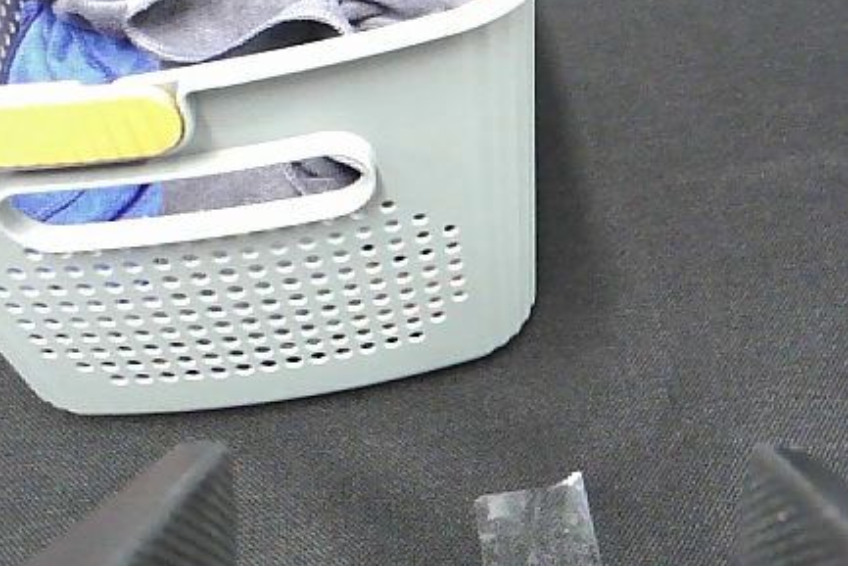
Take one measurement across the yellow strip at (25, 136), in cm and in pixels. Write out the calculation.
Actual size ≈ 2.4 cm
Endpoints: (24, 87), (27, 169)
Size in the image = √((27 - 24)² + (169 - 87)²) = 82 px
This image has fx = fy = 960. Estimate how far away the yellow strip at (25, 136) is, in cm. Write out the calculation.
Depth = focal length · actual size / size in the image = 960 · 2.4 / 82 = 28.1 cm
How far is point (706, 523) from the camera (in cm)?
37.5
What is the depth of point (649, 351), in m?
0.428
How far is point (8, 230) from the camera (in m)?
0.306
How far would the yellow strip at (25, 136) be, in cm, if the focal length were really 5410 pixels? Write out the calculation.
Depth = focal length · actual size / size in the image = 5410 · 2.4 / 82 = 158.3 cm
